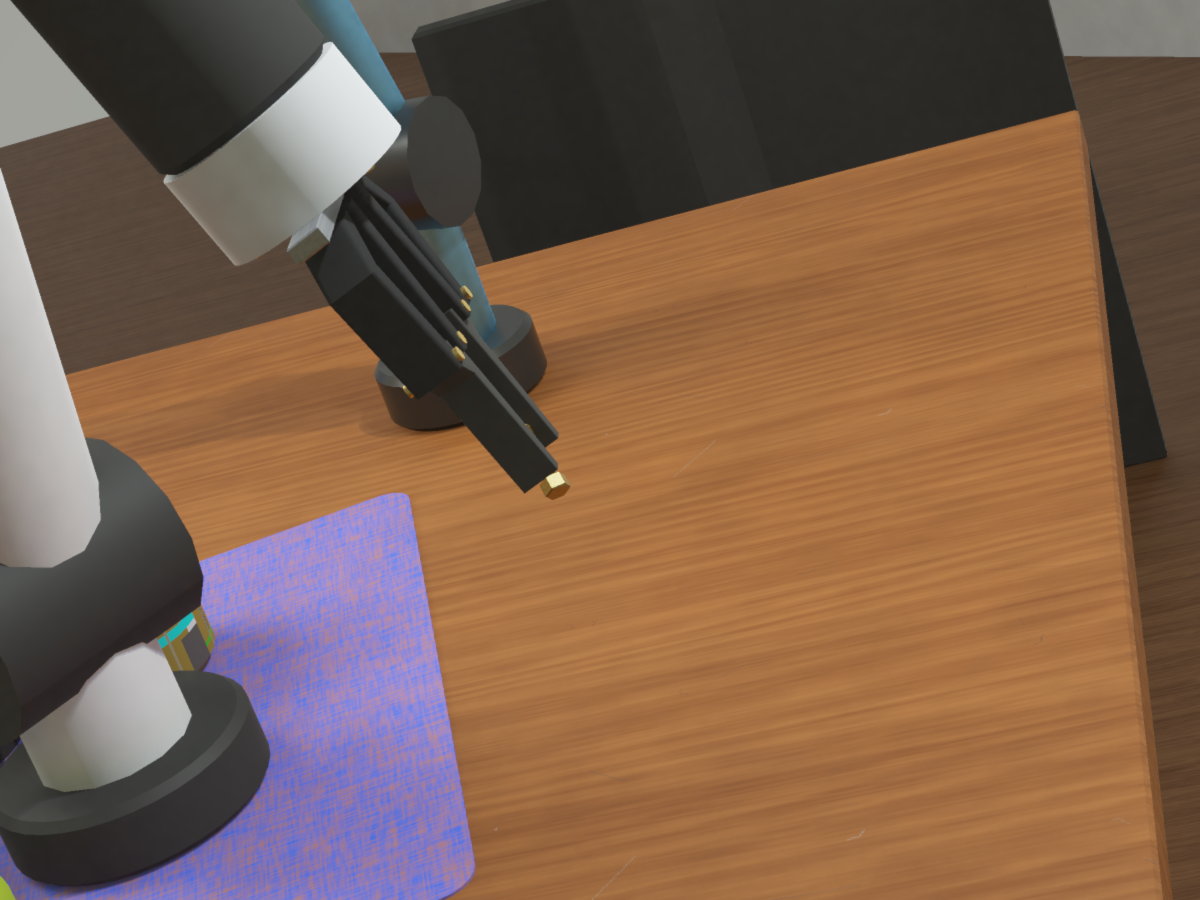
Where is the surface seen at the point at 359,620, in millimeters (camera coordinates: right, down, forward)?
(-119, 84, 1287)

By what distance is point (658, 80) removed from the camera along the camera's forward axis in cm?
269.6

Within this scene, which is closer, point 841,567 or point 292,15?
point 292,15

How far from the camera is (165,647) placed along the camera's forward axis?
126.6 centimetres

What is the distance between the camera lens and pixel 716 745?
1076mm

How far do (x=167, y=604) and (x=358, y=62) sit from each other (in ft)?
1.253

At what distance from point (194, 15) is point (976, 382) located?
63.9 centimetres

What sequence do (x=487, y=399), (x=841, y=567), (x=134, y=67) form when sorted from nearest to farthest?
(x=134, y=67) < (x=487, y=399) < (x=841, y=567)

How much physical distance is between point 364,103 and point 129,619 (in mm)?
404

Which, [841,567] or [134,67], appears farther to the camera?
[841,567]

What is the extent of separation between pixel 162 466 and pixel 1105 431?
24.06 inches

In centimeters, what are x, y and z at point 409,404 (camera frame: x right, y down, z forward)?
(-10.7, -2.6, 147.2)

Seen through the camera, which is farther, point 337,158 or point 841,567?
point 841,567

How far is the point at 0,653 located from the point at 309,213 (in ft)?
1.243

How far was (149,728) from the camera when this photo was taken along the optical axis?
114.1 cm

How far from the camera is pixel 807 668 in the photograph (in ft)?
3.634

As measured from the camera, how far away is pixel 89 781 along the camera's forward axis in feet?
3.736

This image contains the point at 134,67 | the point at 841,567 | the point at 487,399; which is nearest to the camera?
the point at 134,67

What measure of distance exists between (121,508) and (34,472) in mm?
56

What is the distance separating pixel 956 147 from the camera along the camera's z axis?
1616 millimetres

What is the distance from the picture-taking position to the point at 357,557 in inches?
53.35

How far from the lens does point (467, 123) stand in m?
1.458

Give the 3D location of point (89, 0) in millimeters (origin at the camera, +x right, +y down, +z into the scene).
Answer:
(-146, -129, 747)
